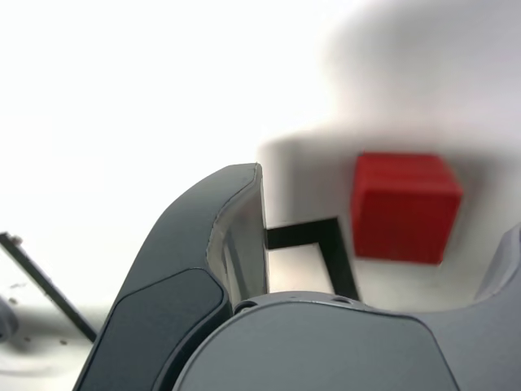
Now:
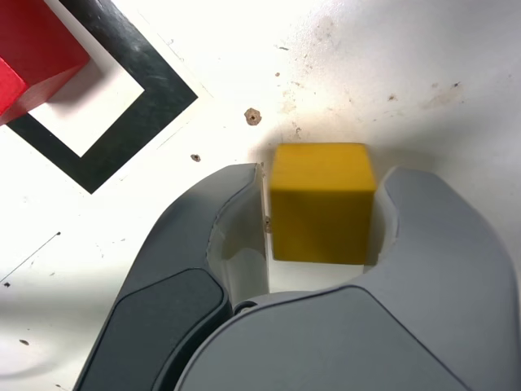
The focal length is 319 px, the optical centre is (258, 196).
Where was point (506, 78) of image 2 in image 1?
out of view
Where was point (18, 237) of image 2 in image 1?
hidden
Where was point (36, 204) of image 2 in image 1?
hidden
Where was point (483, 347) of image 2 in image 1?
out of view
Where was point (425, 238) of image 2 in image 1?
out of view
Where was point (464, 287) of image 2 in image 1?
out of view
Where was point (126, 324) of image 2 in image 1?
on the gripper
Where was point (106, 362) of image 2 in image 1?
on the gripper
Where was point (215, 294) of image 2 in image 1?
on the gripper
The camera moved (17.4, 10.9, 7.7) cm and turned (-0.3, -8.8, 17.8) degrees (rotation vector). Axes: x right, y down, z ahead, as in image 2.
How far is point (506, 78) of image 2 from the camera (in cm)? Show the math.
Same point in image 1: out of view, so can't triangulate
Depth ≈ 12.2 cm
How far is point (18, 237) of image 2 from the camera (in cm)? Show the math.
Same point in image 1: hidden, so can't triangulate
Depth ≈ 22.7 cm
